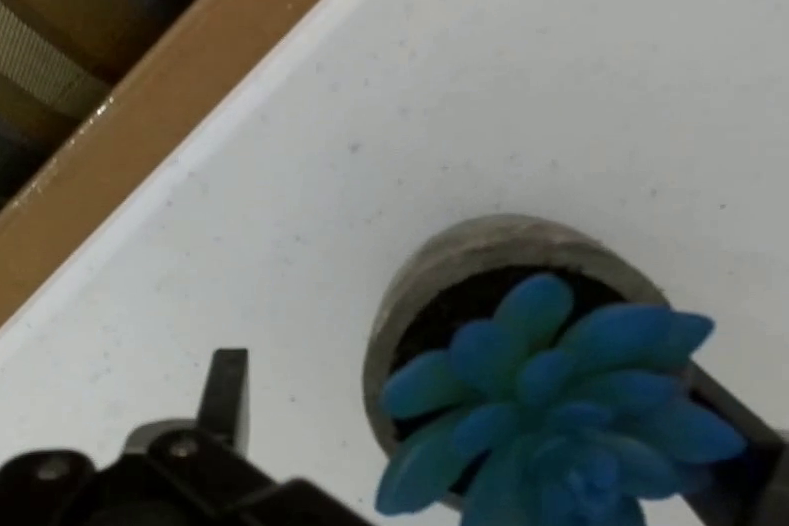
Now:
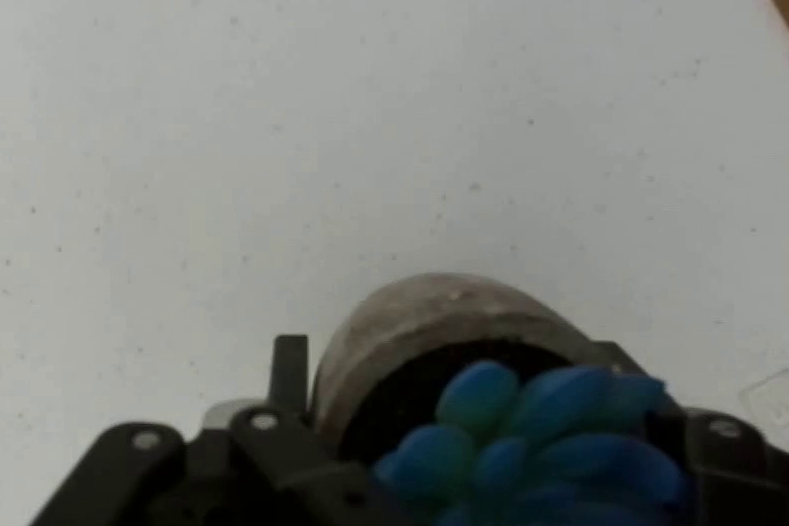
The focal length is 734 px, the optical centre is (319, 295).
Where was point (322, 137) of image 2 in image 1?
out of view
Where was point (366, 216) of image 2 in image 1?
out of view
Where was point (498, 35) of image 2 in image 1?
out of view
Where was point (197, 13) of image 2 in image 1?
out of view
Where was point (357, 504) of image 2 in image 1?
on the gripper
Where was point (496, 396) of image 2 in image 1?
moved
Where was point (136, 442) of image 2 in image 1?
on the gripper
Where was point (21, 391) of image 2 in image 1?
out of view
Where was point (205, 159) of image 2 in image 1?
out of view
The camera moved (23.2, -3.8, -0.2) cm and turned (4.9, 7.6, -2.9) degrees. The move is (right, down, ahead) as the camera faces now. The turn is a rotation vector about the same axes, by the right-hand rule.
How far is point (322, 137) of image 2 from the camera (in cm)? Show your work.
Same point in image 1: out of view, so can't triangulate
Estimated depth ≈ 18.6 cm
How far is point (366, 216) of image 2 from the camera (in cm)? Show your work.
Same point in image 1: out of view, so can't triangulate
Estimated depth ≈ 19.1 cm
